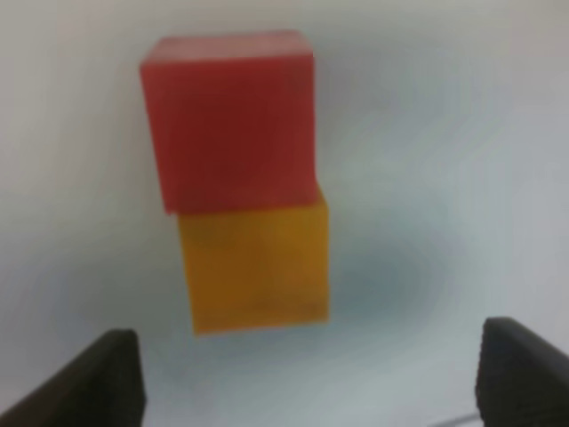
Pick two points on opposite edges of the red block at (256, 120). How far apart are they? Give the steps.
Physical span ≈ 3.9 cm
Opposite edges: (151, 127), (314, 117)
Span in the image = √((314 − 151)² + (127 − 117)²) = 163 px
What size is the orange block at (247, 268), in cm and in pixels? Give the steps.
Physical span ≈ 3.9 cm
Opposite edges: (187, 277), (328, 257)
Span in the image = √((328 − 187)² + (277 − 257)²) = 142 px
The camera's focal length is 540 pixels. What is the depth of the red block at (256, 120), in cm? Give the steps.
Distance from the camera = focal length × physical span / span in the image = 540 × 3.9 / 163 = 12.9 cm
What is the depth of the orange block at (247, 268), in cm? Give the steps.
Distance from the camera = focal length × physical span / span in the image = 540 × 3.9 / 142 = 14.8 cm
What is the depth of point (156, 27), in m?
0.154
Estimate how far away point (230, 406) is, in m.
0.224
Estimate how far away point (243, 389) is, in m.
0.220
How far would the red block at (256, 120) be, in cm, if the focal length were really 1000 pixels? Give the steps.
Distance from the camera = focal length × physical span / span in the image = 1000 × 3.9 / 163 = 23.9 cm
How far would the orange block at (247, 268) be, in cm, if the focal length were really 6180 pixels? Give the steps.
Distance from the camera = focal length × physical span / span in the image = 6180 × 3.9 / 142 = 169.7 cm
